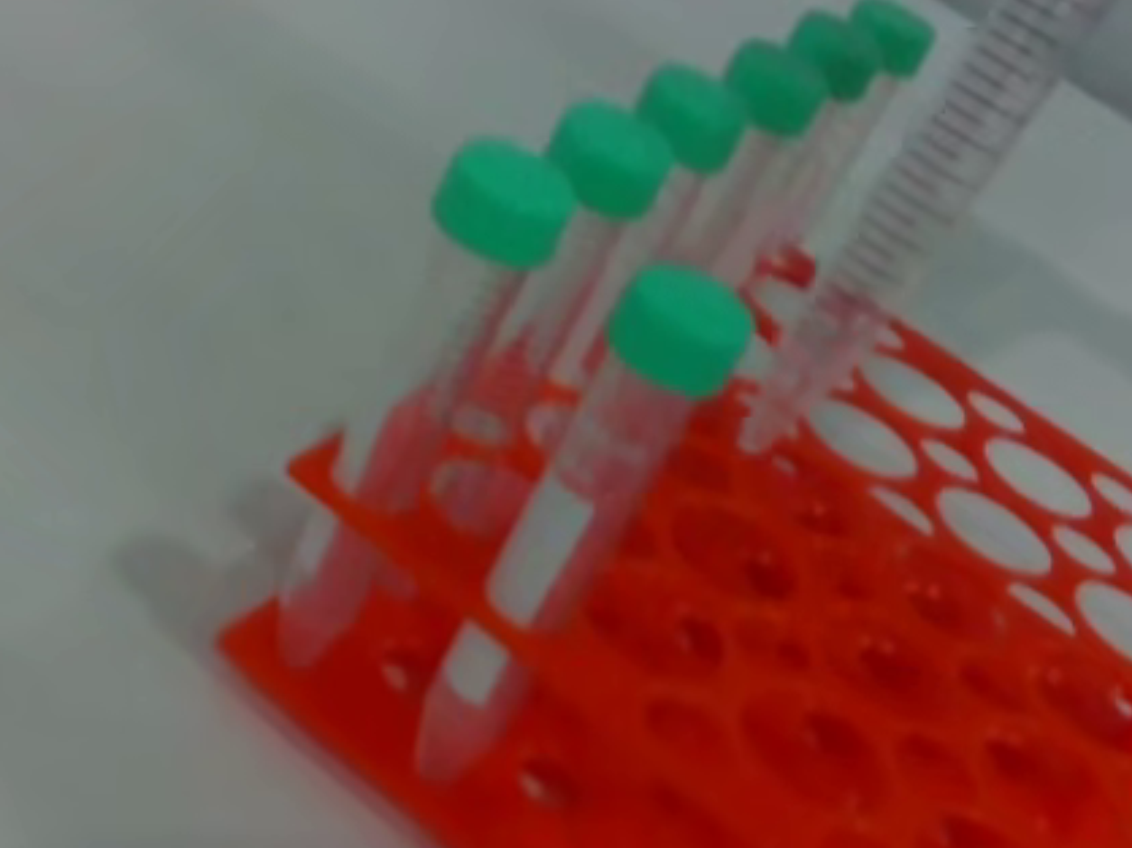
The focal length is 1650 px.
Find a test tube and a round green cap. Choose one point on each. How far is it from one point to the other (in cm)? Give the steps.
Test tube: at (681, 329), depth ≈ 23.6 cm
Round green cap: at (507, 201), depth ≈ 24.5 cm
Gap across the image ≈ 3.2 cm
Depth gap = 24.5 − 23.6 = 0.9 cm
Straight-line distance = √(gap across the image² + depth gap²) = √(3.2² + 0.9²) = 3.3 cm
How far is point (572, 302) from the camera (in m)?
0.296
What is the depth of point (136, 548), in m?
0.335
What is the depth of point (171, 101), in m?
0.470
